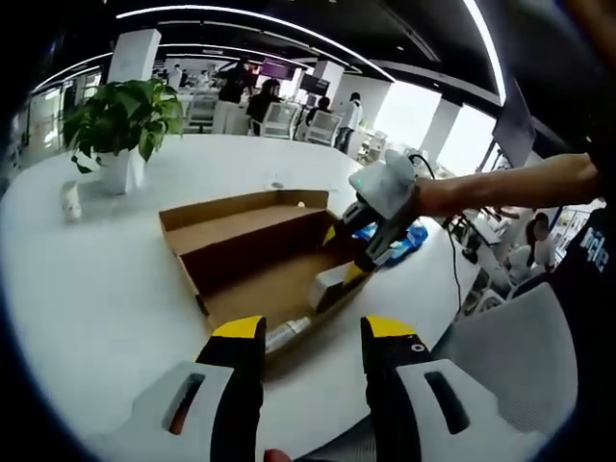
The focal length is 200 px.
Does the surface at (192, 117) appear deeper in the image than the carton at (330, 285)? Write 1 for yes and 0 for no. 1
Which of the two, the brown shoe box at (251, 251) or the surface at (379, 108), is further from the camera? the surface at (379, 108)
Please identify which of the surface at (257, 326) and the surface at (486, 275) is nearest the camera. the surface at (257, 326)
